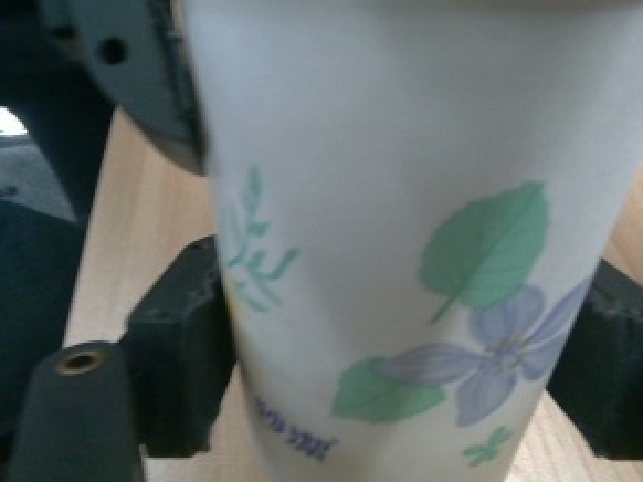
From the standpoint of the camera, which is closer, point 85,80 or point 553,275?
point 553,275

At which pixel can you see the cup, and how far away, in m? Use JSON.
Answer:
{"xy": [423, 193], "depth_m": 0.047}

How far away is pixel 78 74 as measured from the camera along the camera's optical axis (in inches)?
13.57

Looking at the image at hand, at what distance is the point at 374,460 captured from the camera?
0.227 feet

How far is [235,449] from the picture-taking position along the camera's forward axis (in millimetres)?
161

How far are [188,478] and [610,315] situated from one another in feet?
0.46

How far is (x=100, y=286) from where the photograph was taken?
205 mm

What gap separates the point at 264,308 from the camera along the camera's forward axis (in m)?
0.06

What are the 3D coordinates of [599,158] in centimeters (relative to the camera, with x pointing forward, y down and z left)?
(4.7, -0.8, -2.8)

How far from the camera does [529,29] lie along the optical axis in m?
0.04

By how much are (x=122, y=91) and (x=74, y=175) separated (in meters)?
0.41

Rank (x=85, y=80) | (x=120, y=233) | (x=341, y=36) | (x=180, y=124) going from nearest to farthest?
(x=341, y=36), (x=180, y=124), (x=120, y=233), (x=85, y=80)

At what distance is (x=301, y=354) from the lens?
0.207 feet

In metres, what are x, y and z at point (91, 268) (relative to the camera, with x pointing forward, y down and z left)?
(0.211, 0.012, 0.099)

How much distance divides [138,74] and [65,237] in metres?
0.25

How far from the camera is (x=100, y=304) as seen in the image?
0.20m

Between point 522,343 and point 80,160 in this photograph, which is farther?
point 80,160
